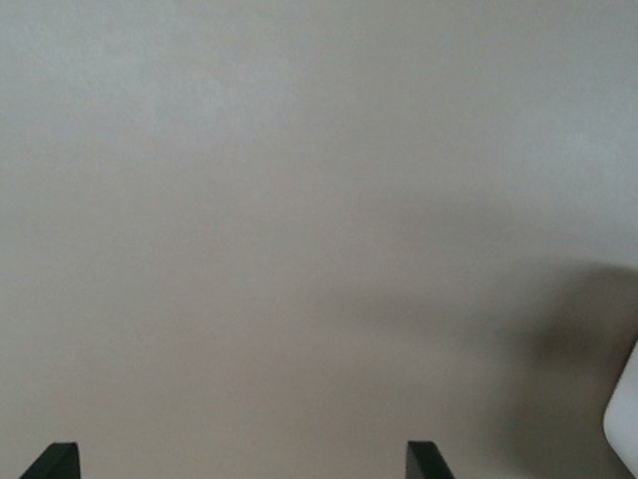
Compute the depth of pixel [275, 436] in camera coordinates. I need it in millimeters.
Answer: 602 millimeters
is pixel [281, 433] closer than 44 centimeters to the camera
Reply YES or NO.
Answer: NO
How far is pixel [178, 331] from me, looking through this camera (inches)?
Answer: 22.9 inches
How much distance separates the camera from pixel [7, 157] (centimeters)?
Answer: 55.1 centimeters
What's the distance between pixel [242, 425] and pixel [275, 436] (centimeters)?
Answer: 3.9 centimeters
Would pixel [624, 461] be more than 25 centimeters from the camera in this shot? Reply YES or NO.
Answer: YES
